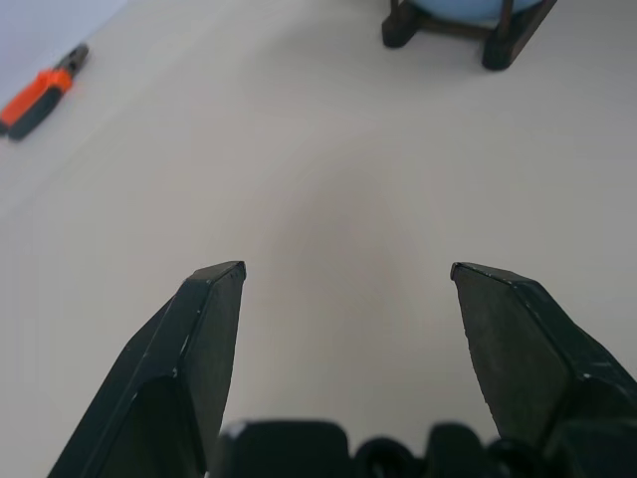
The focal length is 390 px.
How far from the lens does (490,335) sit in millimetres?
83

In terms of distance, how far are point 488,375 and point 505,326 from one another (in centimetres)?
1.3

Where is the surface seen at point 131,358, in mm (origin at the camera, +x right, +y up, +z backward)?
(-30, -18, -62)

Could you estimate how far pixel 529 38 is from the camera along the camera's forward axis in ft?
0.984

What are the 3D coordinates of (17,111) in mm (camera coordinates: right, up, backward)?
(-324, 141, -419)

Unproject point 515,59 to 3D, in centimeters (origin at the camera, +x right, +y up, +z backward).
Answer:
(15.0, 14.0, -29.9)

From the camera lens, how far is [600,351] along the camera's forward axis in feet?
0.206

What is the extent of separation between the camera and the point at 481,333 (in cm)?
8.7

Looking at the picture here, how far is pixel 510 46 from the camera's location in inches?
11.17

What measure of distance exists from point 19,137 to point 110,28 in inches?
7.25

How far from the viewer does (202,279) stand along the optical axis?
7.7cm

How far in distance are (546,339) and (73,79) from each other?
21.12 inches

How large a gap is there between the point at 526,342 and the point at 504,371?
0.033 feet

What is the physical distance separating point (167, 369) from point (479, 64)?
1.077ft

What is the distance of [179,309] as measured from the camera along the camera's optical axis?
0.226ft

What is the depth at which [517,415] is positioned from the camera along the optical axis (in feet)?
0.236

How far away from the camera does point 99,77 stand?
436 millimetres
